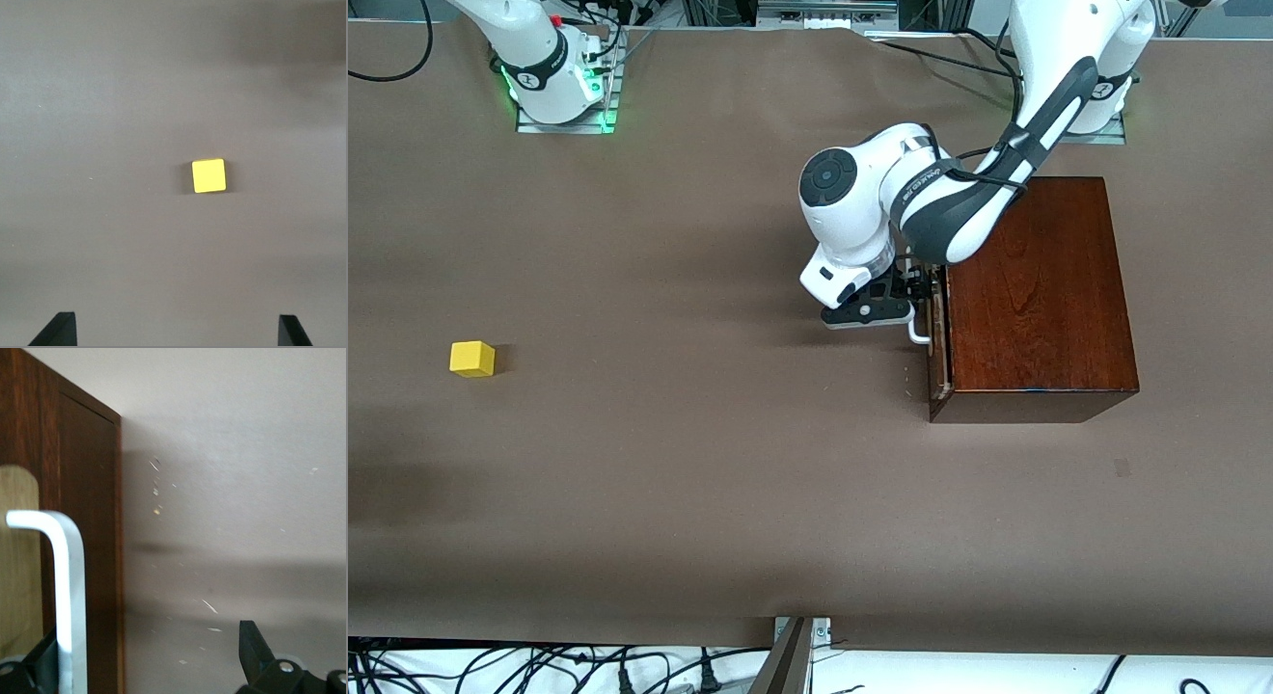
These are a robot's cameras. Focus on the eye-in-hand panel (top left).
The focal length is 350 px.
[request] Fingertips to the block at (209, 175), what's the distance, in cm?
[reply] Distance is 38.9 centimeters.
